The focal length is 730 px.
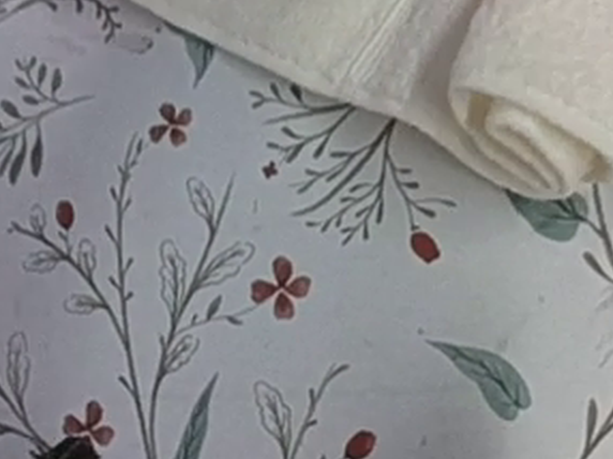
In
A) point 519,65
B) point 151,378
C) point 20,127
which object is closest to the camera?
point 519,65

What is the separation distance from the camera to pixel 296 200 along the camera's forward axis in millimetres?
182

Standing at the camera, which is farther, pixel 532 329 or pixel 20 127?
pixel 20 127

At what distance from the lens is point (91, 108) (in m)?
0.202

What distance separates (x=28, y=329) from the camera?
0.189 metres

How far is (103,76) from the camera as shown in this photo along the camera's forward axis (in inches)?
8.02

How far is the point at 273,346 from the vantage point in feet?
0.573

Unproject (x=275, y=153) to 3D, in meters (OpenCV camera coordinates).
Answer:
(-0.008, -0.019, 0.187)

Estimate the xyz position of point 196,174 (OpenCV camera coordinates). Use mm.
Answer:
(-29, -14, 190)

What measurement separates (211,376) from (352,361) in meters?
0.035

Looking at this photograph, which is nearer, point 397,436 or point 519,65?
point 519,65

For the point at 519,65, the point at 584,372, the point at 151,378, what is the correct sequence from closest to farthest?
the point at 519,65, the point at 584,372, the point at 151,378

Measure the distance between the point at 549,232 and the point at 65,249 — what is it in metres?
0.125

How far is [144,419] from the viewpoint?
176mm

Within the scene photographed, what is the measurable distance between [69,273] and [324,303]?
0.070 meters

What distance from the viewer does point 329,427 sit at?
167mm

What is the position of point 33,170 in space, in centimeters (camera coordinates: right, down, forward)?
(-7.9, -1.5, 20.1)

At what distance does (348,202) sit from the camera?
0.180 meters

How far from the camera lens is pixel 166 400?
17.6cm

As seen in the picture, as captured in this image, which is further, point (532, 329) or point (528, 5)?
point (532, 329)

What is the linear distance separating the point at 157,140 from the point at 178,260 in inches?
1.33

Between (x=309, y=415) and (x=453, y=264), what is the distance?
4.9 cm

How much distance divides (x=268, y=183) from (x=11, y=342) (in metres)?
0.083
